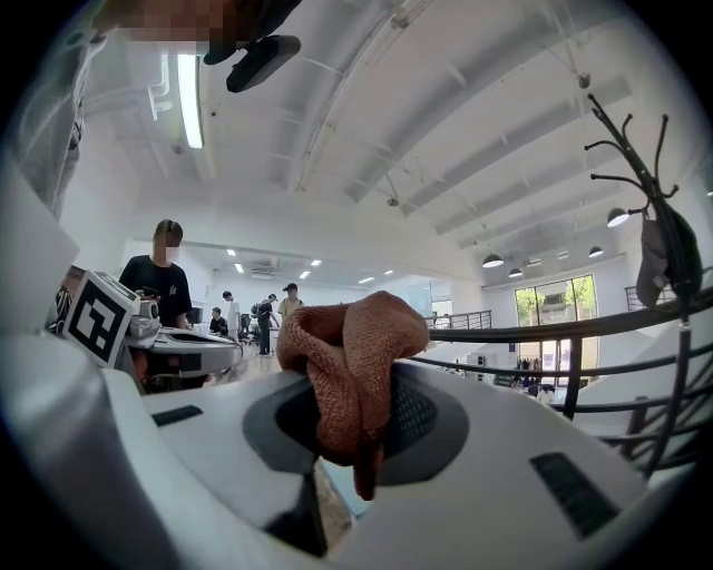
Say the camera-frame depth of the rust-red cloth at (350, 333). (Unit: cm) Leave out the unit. 9
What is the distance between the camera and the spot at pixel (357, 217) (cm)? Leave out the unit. 352
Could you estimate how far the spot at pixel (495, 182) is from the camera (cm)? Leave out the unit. 264
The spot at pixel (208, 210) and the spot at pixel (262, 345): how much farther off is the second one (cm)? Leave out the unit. 214
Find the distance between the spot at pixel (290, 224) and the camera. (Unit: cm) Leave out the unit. 284
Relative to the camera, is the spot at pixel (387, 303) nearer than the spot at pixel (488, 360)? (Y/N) Y.
